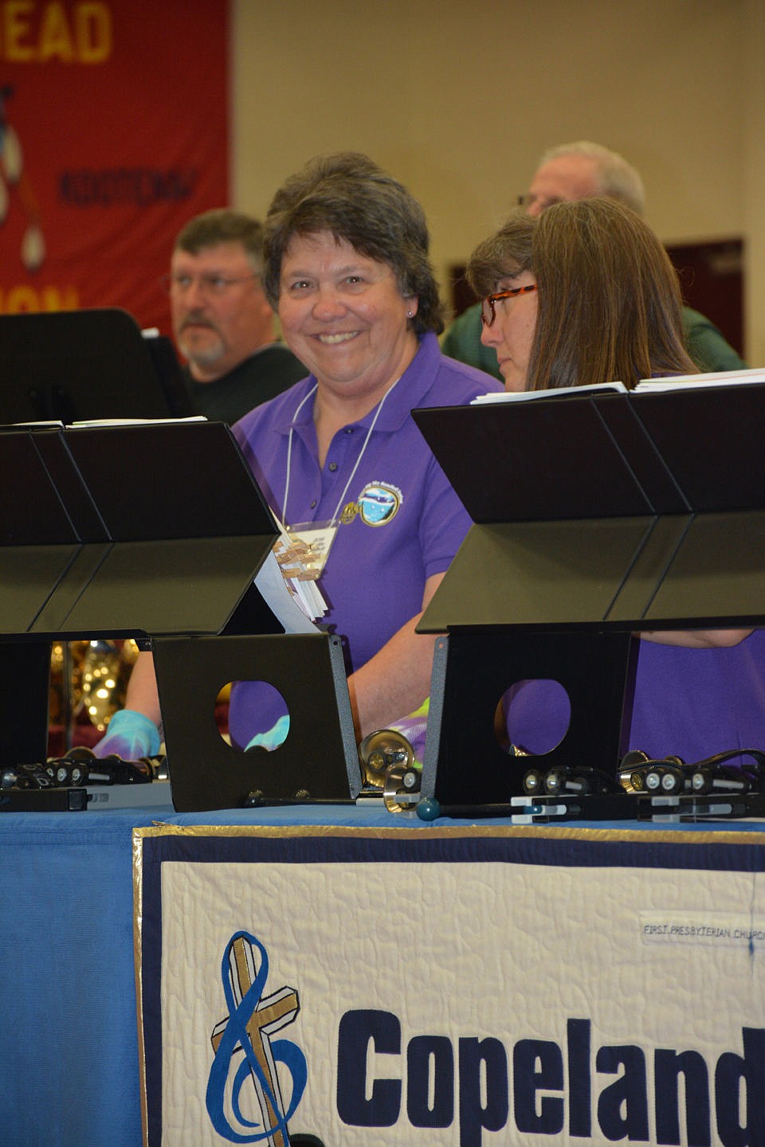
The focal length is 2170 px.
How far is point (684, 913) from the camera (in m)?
1.900
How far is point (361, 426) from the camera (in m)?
2.840
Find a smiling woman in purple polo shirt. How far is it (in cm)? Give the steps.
Position in the image: (351, 437)
Endpoints: (278, 740), (370, 162)
Span in pixels = sqrt((370 - 278)^2 + (740 - 162)^2) = 585 px
Actual span ≈ 76.2 cm
Depth = focal length * actual span / span in pixels = 2170 * 76.2 / 585 = 282.7 cm
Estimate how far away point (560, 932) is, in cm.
194.0
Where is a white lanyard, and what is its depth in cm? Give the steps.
Position in the image: (357, 461)
Endpoints: (282, 528), (399, 375)
Span in pixels = sqrt((399 - 282)^2 + (528 - 375)^2) = 193 px
Actual span ≈ 24.3 cm
Depth = focal length * actual span / span in pixels = 2170 * 24.3 / 193 = 273.2 cm
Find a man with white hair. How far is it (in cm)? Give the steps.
Position in the image: (584, 184)
Endpoints: (531, 182), (701, 369)
Span in pixels = sqrt((701 - 531)^2 + (369 - 182)^2) = 253 px
Actual span ≈ 45.3 cm
Depth = focal length * actual span / span in pixels = 2170 * 45.3 / 253 = 388.5 cm
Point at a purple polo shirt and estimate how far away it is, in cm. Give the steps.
Position in the image: (378, 495)
Endpoints: (243, 743), (429, 334)
Span in pixels = sqrt((429 - 243)^2 + (743 - 334)^2) = 449 px
Actual span ≈ 56.3 cm
Depth = focal length * actual span / span in pixels = 2170 * 56.3 / 449 = 272.1 cm
